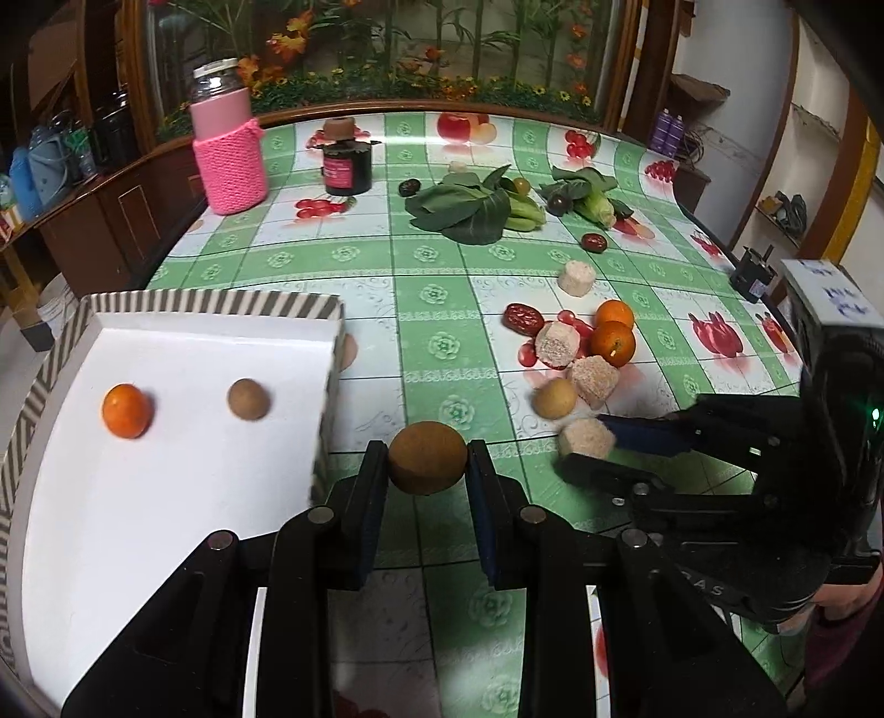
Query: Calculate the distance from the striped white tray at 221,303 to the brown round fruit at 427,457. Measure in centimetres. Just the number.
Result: 16.4
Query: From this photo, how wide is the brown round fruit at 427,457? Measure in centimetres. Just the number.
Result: 2.6
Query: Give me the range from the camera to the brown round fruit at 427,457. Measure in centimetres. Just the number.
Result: 10.5
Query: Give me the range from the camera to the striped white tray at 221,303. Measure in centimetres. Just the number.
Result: 18.3
